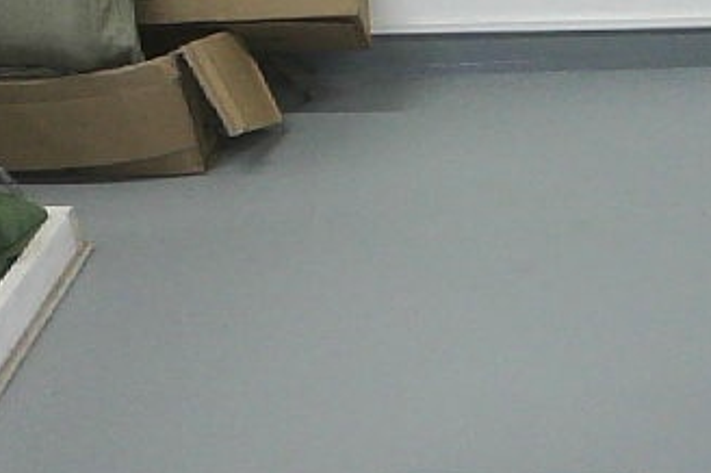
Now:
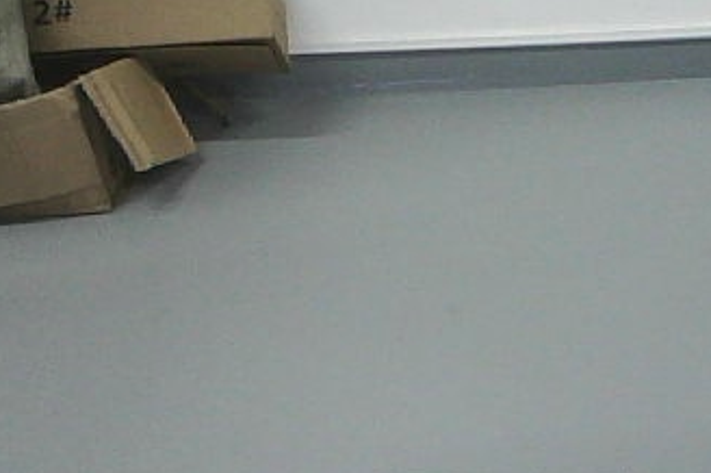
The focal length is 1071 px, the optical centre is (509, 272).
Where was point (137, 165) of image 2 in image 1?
[230, 131]
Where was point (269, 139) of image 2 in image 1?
[349, 113]
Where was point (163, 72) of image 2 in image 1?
[254, 46]
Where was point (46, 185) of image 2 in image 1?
[147, 146]
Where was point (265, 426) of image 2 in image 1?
[347, 363]
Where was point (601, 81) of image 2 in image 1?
[665, 66]
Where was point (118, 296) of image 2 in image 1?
[212, 247]
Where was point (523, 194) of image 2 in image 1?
[588, 167]
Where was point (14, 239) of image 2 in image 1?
[116, 195]
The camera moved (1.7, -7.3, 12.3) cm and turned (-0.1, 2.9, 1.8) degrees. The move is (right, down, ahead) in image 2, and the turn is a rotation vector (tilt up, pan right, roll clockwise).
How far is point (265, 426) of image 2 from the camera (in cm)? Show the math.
Same point in image 1: (347, 363)
Lens distortion: small
Corrected for the turn = (347, 363) rotated by (0.1, -2.9, -1.8) degrees = (294, 368)
Disparity in y = 368 - 426 = -58 px
Pixels from centre = 368 - 272 = 96 px
Depth = (focal length · move down - pixels from centre · move ahead) / disparity = (1071 · (-7.3) - 96 · 12.3) / (-58) = (-7818.3 - 1180.8) / (-58) = -8999.1 / (-58) = 155.2 cm
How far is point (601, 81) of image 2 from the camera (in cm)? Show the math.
Same point in image 1: (665, 66)
Lens distortion: small
Corrected for the turn = (665, 66) rotated by (0.1, -2.9, -1.8) degrees = (604, 61)
Disparity in y = 61 - 81 = -20 px
Pixels from centre = 61 - 272 = -211 px
Depth = (focal length · move down - pixels from centre · move ahead) / disparity = (1071 · (-7.3) - (-211) · 12.3) / (-20) = (-7818.3 - (-2595.3)) / (-20) = -5223 / (-20) = 261.1 cm
